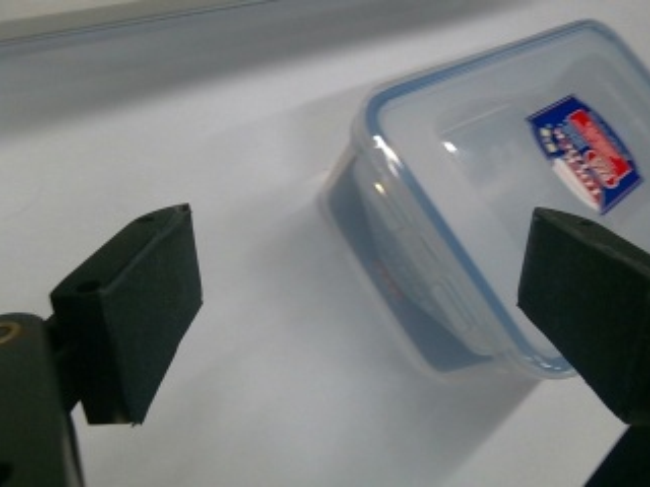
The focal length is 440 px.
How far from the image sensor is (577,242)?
8.8 cm

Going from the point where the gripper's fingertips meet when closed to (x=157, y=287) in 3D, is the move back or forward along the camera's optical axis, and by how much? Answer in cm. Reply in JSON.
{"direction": "back", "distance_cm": 2.3}

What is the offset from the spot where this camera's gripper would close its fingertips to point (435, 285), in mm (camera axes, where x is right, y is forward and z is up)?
(33, 48, -19)

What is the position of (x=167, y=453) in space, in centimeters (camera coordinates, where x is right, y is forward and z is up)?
(-5.5, 15.5, -7.4)

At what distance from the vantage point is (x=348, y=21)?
0.901ft

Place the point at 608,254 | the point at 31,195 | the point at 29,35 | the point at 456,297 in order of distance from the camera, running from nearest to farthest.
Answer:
the point at 608,254
the point at 456,297
the point at 31,195
the point at 29,35

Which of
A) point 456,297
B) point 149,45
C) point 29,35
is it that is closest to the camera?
point 456,297

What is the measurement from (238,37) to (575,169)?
7.17 inches

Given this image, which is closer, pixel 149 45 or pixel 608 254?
pixel 608 254

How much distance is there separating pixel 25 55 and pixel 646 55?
18.83 inches

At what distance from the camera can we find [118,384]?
0.073m

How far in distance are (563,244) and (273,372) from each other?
123mm

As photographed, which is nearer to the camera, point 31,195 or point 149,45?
point 31,195

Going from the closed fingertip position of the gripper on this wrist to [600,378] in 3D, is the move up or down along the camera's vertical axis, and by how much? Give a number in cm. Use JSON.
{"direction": "down", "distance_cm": 3.0}

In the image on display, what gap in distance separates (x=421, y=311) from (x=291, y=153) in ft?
0.334

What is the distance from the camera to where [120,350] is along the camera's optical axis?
0.072m

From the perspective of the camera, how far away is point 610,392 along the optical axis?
8.1 cm

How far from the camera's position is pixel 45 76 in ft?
0.641

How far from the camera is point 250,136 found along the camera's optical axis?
0.219 metres

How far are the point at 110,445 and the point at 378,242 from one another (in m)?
0.121

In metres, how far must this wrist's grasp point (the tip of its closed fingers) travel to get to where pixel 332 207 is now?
0.112

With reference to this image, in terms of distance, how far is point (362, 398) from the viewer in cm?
18.6

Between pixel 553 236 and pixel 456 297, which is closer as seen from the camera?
pixel 553 236

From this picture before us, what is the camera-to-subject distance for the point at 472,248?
151 mm

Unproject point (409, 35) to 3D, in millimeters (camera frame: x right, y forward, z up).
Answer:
(56, 289, 137)

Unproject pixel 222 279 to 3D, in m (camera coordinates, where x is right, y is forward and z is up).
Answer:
(-0.043, 0.187, -0.015)

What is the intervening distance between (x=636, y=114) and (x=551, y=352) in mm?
146
